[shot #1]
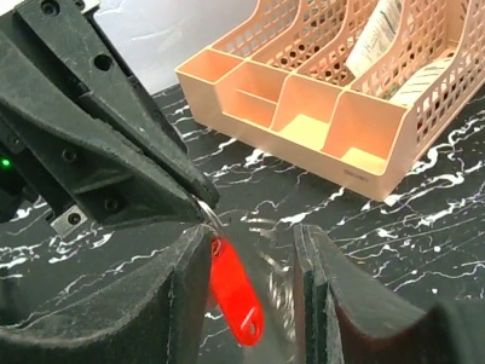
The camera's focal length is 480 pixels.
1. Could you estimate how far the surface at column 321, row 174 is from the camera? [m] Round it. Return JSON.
{"value_m": 0.57}
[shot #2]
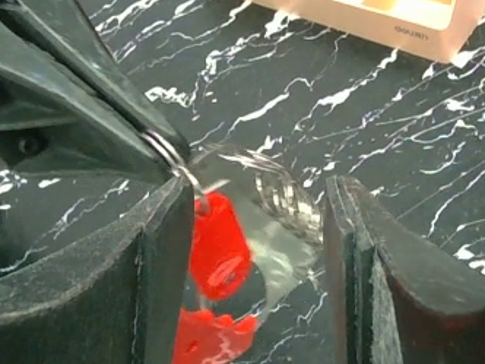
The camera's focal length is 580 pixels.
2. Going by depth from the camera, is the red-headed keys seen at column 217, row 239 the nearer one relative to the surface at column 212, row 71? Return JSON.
{"value": true}
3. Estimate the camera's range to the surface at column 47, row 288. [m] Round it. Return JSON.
{"value_m": 0.08}
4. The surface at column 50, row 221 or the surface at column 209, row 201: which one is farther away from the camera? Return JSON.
{"value": "surface at column 50, row 221"}
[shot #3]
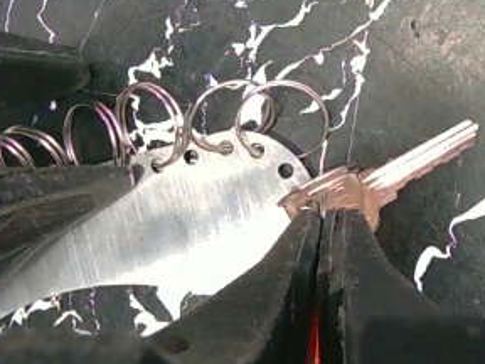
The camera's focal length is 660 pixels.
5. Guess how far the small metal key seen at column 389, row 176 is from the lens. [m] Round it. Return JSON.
{"value_m": 0.17}
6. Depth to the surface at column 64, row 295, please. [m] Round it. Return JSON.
{"value_m": 0.20}
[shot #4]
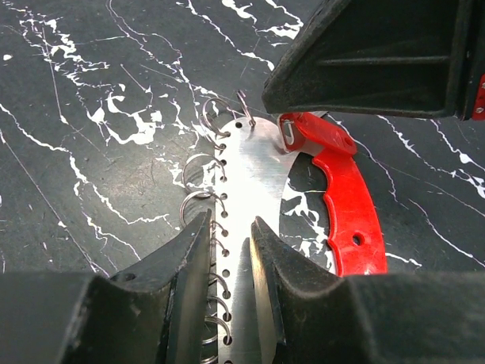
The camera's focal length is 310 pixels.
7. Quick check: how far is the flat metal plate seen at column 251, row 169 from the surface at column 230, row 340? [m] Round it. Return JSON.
{"value_m": 0.09}
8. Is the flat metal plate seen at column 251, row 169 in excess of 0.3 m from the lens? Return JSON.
{"value": false}
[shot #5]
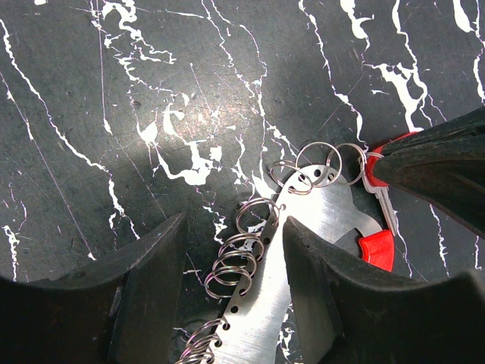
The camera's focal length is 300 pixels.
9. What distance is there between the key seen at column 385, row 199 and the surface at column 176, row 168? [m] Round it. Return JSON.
{"value_m": 0.12}
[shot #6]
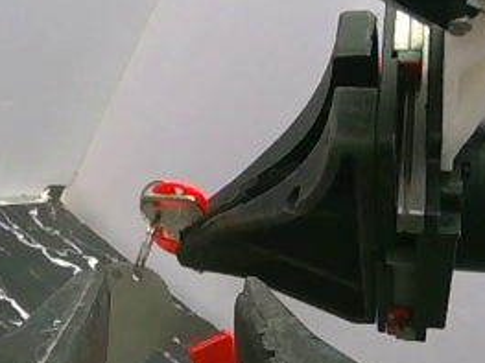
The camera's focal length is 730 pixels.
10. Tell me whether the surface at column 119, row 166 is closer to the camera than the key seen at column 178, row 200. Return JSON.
{"value": false}
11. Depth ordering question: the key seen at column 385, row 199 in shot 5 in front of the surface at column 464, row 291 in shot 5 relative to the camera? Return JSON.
{"value": false}
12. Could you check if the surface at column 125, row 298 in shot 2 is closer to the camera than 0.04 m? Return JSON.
{"value": false}
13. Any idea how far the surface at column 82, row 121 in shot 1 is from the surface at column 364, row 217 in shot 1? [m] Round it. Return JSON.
{"value_m": 0.38}
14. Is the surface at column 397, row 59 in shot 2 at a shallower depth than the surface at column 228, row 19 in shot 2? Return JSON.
{"value": true}
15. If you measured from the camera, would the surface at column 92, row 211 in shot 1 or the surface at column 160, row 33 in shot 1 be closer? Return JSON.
{"value": "surface at column 92, row 211 in shot 1"}
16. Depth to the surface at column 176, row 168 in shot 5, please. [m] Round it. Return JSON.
{"value_m": 0.15}
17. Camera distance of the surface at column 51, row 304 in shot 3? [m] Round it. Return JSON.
{"value_m": 0.21}
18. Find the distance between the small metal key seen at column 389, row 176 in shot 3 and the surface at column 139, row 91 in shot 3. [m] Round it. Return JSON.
{"value_m": 0.07}
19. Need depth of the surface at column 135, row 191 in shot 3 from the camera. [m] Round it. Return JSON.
{"value_m": 0.19}
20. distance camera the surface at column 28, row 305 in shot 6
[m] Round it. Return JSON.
{"value_m": 0.65}
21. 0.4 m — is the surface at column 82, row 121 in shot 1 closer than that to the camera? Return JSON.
{"value": true}
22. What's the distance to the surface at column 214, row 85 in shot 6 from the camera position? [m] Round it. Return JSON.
{"value_m": 0.85}
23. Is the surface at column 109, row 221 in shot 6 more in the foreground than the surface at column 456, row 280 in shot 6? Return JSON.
{"value": false}
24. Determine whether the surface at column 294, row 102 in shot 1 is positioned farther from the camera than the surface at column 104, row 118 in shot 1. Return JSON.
{"value": true}
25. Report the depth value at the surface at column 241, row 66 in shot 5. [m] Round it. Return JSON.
{"value_m": 0.15}
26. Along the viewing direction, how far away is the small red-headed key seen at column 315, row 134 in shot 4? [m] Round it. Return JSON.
{"value_m": 0.17}
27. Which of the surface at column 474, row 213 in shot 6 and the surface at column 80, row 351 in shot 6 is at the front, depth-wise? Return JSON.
{"value": "surface at column 80, row 351 in shot 6"}
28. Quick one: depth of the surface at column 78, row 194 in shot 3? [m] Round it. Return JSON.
{"value_m": 0.17}
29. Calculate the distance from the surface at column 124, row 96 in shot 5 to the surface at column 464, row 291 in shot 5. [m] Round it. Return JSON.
{"value_m": 0.14}
